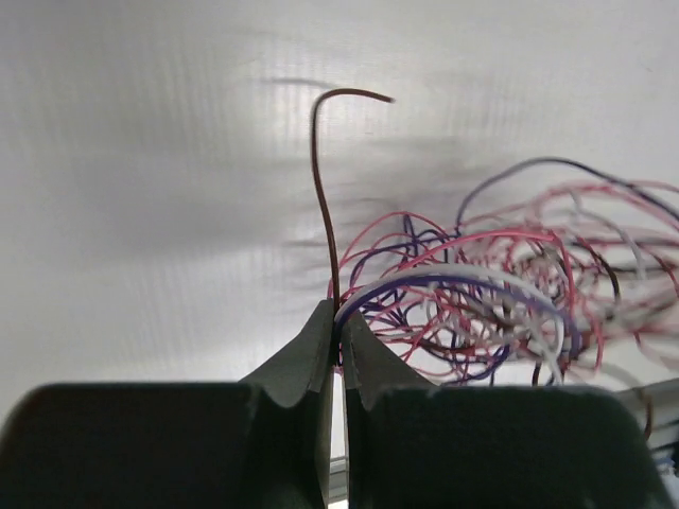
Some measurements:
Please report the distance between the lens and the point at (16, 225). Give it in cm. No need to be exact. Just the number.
16
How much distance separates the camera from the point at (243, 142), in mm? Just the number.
168
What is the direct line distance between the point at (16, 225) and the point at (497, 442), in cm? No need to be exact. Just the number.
19
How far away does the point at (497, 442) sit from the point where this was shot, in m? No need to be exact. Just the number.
0.03
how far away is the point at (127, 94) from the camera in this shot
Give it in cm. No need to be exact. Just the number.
15
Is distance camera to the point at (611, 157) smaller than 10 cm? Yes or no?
No
